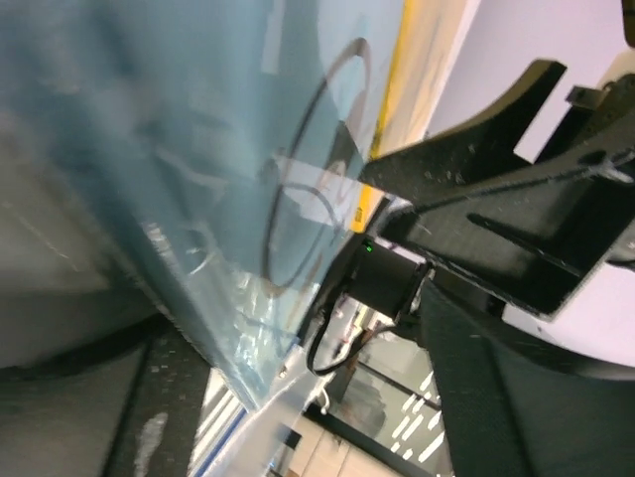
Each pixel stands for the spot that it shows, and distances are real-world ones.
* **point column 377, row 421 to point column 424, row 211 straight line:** 418.2 cm.
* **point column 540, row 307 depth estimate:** 16.0 cm.
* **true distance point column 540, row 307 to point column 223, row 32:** 15.6 cm.
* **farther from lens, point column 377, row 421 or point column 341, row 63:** Point column 377, row 421.
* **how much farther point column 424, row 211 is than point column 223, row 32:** 8.1 cm.
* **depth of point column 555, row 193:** 14.8 cm.
